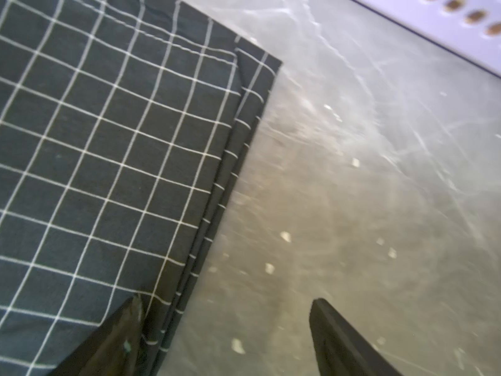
Question: Are the gripper fingertips closer than 6 centimetres to the grey plaid cloth @ [90, 107]?
Answer: nope

